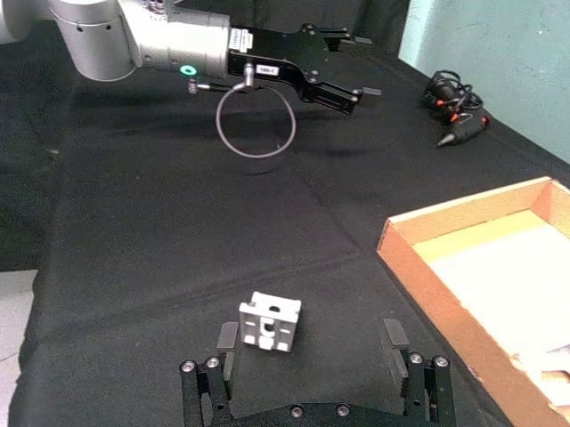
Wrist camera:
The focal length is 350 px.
range to the angle iron @ (269, 323) (centimeters)	20.9
deeper object, the spot at pixel (398, 112) vs the spot at pixel (328, 135)	spot at pixel (398, 112)
the spot at pixel (466, 92) vs the spot at pixel (221, 207) farther	spot at pixel (466, 92)
range to the spot at pixel (169, 402) (centimeters)	20.7
distance from camera to the spot at pixel (91, 322) (centimeters)	24.0
depth reading for the spot at pixel (457, 251) (centimeters)	31.7
